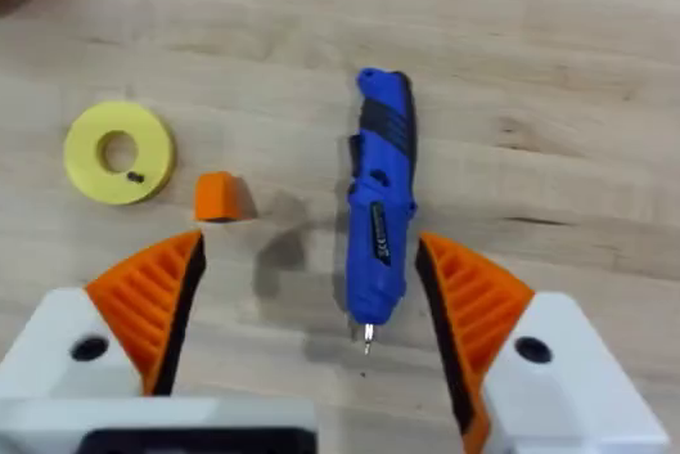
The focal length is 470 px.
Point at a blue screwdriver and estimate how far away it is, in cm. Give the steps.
Pixel: (383, 144)
Edge pixels: (378, 326), (386, 73)
Apparent size = √((386 − 378)² + (326 − 73)²) = 253 px
Physical size ≈ 20.0 cm
Depth = focal length × physical size / apparent size = 470 × 20.0 / 253 = 37.2 cm
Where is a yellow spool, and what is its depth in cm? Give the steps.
Pixel: (115, 188)
Edge pixels: (64, 153), (174, 153)
Apparent size = 174 − 64 = 110 px
Physical size ≈ 9.2 cm
Depth = focal length × physical size / apparent size = 470 × 9.2 / 110 = 39.3 cm
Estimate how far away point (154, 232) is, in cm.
40.8
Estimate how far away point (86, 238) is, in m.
0.408
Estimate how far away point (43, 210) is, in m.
0.410
